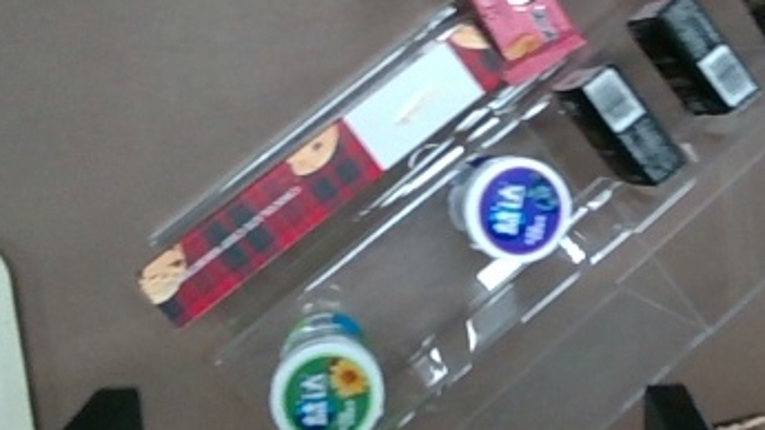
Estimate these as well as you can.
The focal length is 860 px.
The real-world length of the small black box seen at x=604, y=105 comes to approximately 7.9 cm.
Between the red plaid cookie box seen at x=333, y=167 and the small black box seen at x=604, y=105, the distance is 15.6 cm.
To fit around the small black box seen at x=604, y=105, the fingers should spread 3.9 cm.
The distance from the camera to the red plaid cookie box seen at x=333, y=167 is 48.7 cm.
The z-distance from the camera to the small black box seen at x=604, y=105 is 47.6 cm.
